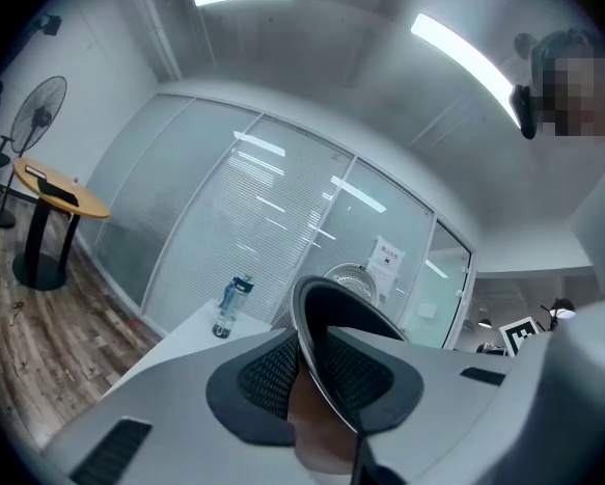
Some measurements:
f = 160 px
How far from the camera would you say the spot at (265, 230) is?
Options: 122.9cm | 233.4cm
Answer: 122.9cm
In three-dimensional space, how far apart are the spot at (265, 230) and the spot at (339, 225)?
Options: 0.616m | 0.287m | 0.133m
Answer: 0.616m
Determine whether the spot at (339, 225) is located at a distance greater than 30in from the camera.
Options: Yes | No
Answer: Yes
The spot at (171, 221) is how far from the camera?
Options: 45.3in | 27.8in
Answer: 45.3in
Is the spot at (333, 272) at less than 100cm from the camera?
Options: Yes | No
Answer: Yes
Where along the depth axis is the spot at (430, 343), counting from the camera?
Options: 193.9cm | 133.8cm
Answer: 133.8cm
